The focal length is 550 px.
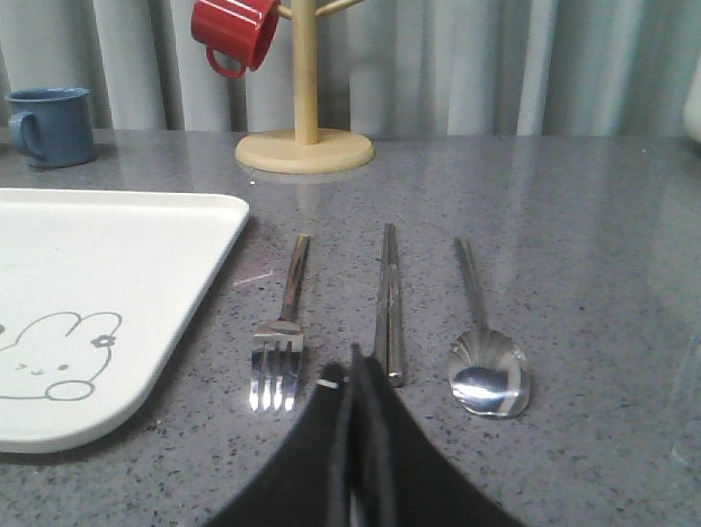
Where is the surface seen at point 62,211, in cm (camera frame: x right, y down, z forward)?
(-22.7, -4.1, 43.7)

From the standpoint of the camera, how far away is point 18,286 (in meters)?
0.329

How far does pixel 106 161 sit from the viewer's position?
0.571m

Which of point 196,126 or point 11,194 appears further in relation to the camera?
point 196,126

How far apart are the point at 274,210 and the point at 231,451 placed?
0.263 m

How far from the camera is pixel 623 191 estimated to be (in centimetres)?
49.9

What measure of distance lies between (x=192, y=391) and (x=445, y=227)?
24.1 centimetres

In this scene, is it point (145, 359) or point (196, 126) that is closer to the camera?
point (145, 359)

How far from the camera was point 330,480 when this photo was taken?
7.3 cm

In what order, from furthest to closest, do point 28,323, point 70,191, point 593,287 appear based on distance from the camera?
point 70,191 > point 593,287 > point 28,323

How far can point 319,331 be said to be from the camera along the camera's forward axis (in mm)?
293

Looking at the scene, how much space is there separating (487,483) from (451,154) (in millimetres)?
457

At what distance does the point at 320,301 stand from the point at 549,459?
14.9 centimetres

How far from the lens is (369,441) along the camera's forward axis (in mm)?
84

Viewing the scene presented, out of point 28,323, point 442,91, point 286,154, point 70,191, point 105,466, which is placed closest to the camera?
point 105,466

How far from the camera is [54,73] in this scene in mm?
670

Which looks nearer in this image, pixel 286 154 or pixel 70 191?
pixel 70 191

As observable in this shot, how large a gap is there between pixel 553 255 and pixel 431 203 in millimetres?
122

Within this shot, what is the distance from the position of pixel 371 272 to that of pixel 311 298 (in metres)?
0.050

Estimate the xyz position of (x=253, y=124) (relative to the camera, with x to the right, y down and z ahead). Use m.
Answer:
(-0.122, -0.174, 0.691)

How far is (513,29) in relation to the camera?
25.30 inches

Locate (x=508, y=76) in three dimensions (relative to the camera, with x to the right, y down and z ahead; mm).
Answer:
(190, -224, 668)

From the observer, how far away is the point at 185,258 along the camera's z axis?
0.364 m
